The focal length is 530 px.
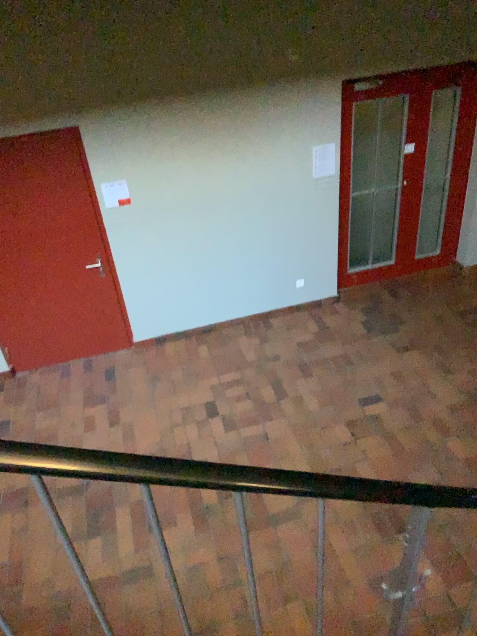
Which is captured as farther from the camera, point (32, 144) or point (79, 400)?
point (79, 400)

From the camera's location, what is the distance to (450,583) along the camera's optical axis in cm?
307

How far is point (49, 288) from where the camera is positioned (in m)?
4.79

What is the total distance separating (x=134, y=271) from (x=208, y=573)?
2.69 m

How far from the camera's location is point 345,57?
14.6 ft

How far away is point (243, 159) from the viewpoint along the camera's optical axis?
4594mm

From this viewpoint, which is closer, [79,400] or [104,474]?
[104,474]

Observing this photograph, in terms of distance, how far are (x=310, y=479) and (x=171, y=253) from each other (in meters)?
4.13

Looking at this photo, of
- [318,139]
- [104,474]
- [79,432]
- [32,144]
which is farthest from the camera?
[318,139]

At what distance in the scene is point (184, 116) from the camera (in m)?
4.27

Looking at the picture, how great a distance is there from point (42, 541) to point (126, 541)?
0.59 m

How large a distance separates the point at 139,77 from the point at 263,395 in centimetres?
274

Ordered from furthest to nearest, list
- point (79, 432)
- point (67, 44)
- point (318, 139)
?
point (318, 139)
point (79, 432)
point (67, 44)

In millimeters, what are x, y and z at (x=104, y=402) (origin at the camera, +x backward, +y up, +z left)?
(-4676, -807, 1176)

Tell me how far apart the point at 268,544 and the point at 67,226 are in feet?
9.81

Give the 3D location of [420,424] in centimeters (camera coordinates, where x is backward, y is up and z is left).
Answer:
(-407, -88, -140)

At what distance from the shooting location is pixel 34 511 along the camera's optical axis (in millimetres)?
3840

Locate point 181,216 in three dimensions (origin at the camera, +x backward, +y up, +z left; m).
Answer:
(-4.72, 0.85, 0.50)

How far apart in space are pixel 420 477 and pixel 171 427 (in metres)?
1.94

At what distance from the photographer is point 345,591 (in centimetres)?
301

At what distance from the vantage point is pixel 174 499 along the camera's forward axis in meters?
3.74

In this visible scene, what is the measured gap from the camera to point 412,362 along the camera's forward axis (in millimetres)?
4734

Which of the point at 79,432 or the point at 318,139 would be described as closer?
the point at 79,432
